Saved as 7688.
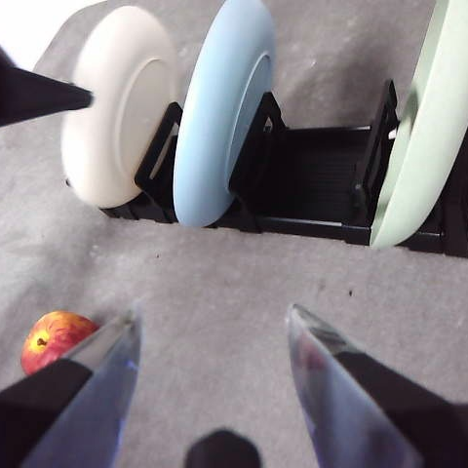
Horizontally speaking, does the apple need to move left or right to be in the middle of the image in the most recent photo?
right
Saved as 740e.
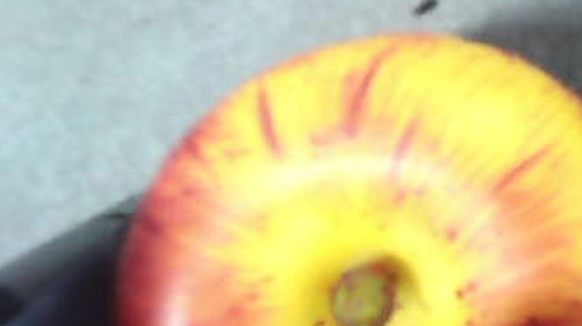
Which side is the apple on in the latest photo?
right
